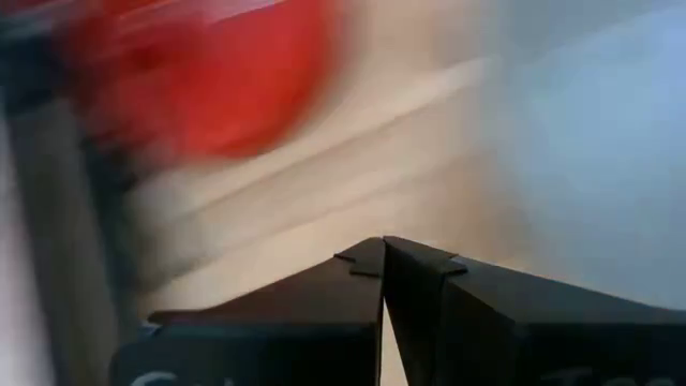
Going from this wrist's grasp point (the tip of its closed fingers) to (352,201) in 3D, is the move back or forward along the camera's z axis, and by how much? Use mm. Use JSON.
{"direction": "forward", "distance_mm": 79}

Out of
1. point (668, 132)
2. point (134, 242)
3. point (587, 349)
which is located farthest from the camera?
point (134, 242)

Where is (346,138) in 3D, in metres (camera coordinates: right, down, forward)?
(0.000, -0.031, 0.194)

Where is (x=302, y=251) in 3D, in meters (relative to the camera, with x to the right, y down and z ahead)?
(-0.024, 0.031, 0.192)

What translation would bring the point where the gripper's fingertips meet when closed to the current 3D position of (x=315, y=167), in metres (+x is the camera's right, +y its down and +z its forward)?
(-0.027, -0.034, 0.087)

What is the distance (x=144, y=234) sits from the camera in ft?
0.72

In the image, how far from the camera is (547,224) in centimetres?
16.3

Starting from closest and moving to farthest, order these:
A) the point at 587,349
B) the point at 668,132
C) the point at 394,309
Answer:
1. the point at 587,349
2. the point at 394,309
3. the point at 668,132

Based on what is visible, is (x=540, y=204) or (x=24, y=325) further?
(x=24, y=325)

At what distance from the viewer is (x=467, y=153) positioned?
17.6 centimetres

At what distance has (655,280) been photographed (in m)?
0.15

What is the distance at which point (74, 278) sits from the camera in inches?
8.56

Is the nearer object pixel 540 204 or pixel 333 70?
pixel 540 204

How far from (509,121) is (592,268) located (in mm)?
78

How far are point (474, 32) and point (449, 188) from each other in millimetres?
85

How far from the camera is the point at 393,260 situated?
0.298 ft

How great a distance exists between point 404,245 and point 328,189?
0.345ft

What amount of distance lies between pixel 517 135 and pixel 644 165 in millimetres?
55

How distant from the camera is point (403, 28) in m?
0.19

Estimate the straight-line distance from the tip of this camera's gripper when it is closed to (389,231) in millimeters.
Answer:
73

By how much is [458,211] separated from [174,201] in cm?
17.0

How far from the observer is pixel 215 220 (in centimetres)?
20.8

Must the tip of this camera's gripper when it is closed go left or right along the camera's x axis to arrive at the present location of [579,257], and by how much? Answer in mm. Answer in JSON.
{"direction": "right", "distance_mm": 97}

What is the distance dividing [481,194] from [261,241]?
0.402 ft

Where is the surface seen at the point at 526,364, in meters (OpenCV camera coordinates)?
(0.019, 0.018, 0.036)

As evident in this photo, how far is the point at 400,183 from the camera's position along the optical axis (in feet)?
0.60

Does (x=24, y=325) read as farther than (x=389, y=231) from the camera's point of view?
Yes
